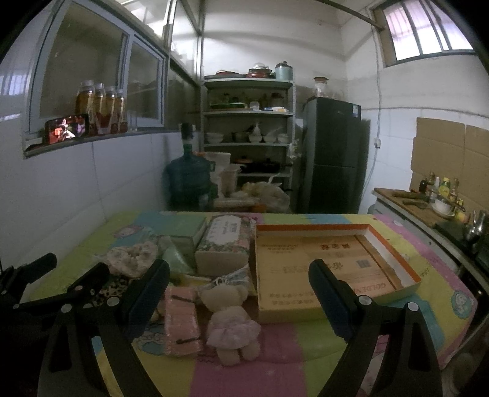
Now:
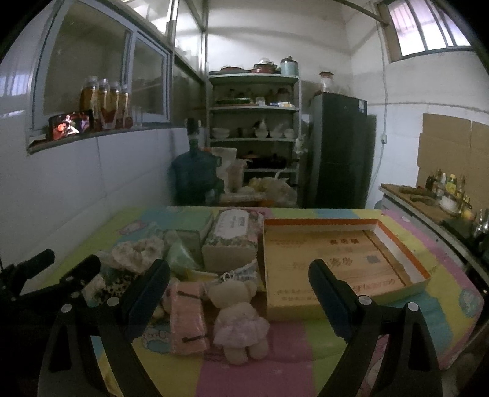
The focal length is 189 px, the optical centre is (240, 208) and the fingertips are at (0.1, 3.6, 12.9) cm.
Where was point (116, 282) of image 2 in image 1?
[112, 286]
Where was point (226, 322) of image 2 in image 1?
[219, 325]
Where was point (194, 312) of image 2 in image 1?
[187, 315]
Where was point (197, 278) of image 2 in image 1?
[190, 283]
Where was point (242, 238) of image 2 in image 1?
[233, 244]
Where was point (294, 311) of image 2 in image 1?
[285, 315]
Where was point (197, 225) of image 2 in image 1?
[190, 231]
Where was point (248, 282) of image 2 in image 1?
[239, 287]
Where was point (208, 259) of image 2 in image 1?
[201, 264]
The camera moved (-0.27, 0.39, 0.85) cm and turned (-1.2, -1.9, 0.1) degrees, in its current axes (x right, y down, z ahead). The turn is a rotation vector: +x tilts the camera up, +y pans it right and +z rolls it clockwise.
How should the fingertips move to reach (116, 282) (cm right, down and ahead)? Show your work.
Same point in image 1: (112, 286)
Lens distortion: too large to triangulate
Depth ≈ 22.3 cm
Right of the camera ≈ -18.7 cm
Down from the camera ≈ 11.1 cm
From the fingertips = (right, down, depth) - fingertips = (-18.7, 11.1, 22.3) - (0.1, 3.6, 12.9) = (-18.8, 7.5, 9.4) cm
Between the fingers? no
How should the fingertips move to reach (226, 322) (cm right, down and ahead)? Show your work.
Same point in image 1: (219, 325)
Lens distortion: too large to triangulate
Depth ≈ 18.2 cm
Right of the camera ≈ -1.5 cm
Down from the camera ≈ 12.7 cm
From the fingertips = (right, down, depth) - fingertips = (-1.5, 12.7, 18.2) - (0.1, 3.6, 12.9) = (-1.6, 9.1, 5.3) cm
Between the fingers? no
